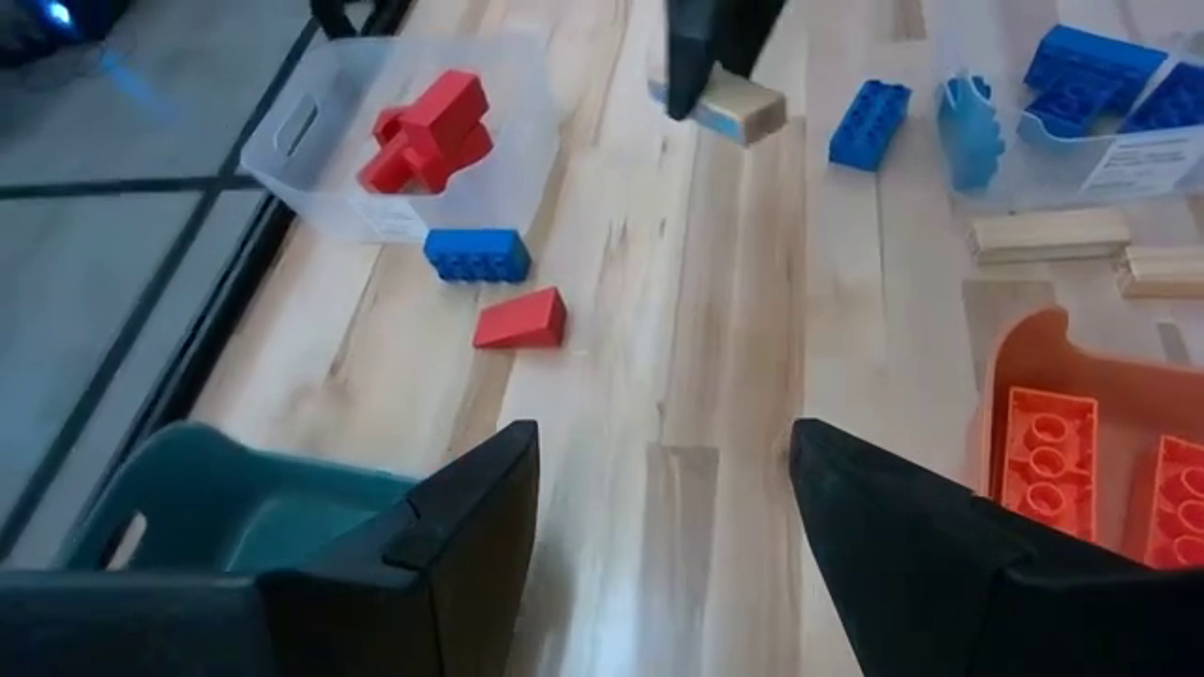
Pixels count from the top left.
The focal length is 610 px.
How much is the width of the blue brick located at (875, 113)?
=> That'd be about 3.3 centimetres.
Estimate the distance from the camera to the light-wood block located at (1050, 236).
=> Roughly 33.9 centimetres from the viewpoint.
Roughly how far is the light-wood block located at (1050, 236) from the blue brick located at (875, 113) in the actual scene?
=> They're about 13.4 centimetres apart.
